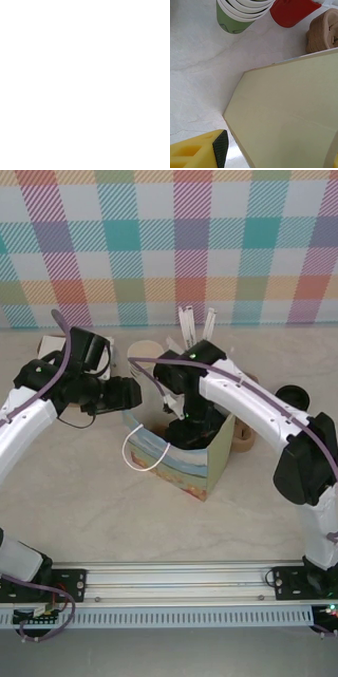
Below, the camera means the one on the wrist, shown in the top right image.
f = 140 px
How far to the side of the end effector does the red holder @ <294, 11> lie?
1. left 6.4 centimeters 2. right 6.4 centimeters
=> 2
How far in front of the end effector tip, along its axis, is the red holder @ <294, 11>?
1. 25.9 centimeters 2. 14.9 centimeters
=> 1
